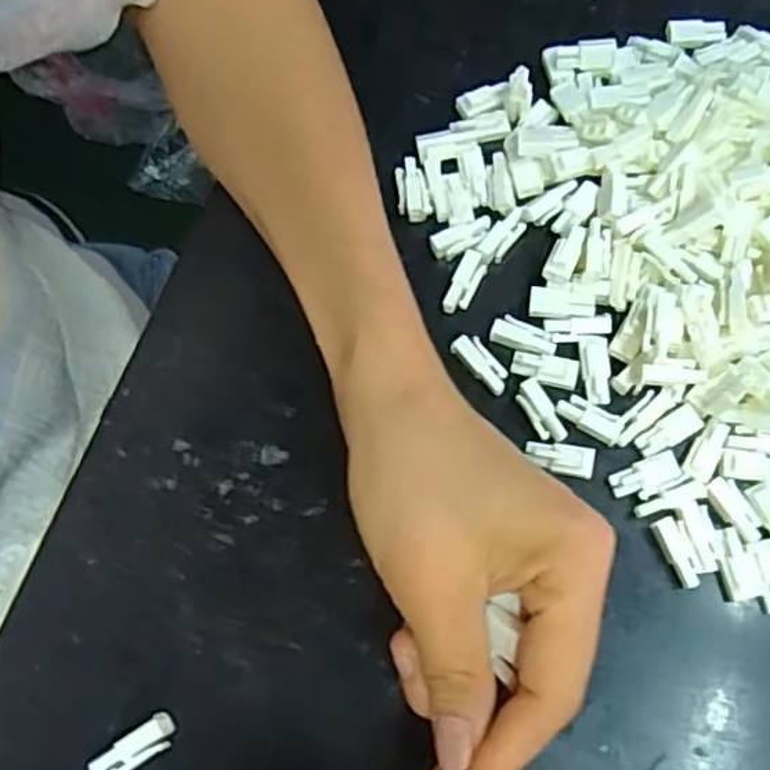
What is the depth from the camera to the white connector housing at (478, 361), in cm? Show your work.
Edges: (456, 337), (505, 389)
Physical size across the view ≈ 2.7 cm
Apparent size = √((505 − 456)² + (389 − 337)²) = 71 px
Focal length ≈ 770 px
Distance = focal length × physical size ÷ apparent size = 770 × 2.7 ÷ 71 = 29.3 cm
